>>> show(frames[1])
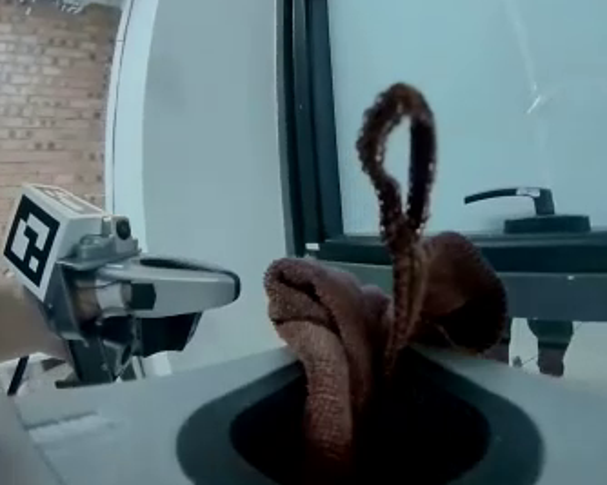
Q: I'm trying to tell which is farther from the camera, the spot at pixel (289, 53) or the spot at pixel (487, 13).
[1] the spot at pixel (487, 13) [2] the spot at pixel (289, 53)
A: 2
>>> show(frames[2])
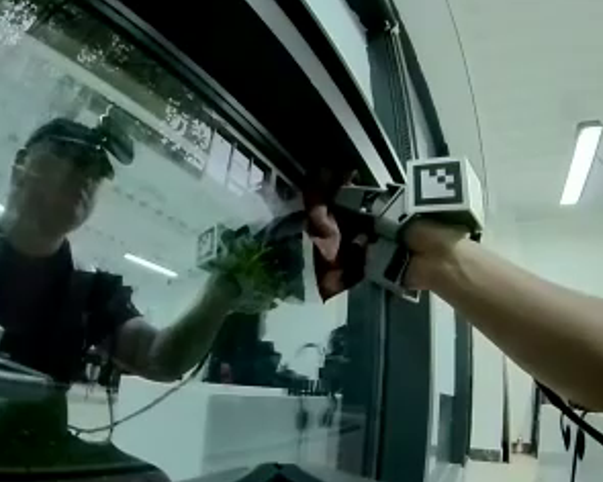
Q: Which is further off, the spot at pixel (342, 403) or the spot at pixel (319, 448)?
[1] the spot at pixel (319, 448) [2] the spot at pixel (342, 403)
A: 2
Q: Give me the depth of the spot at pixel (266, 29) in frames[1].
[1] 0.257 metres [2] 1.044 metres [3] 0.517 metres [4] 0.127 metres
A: 3
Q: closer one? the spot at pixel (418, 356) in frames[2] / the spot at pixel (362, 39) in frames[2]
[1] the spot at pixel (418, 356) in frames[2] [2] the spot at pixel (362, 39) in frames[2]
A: 1
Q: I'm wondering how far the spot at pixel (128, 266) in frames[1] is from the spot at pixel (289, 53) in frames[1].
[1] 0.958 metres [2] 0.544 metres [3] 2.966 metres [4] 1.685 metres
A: 2
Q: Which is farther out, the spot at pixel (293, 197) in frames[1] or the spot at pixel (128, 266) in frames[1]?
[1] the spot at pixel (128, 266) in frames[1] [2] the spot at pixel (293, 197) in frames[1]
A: 2
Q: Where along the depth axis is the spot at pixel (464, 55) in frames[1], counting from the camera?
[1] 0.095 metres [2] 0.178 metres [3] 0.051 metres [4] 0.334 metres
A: 4
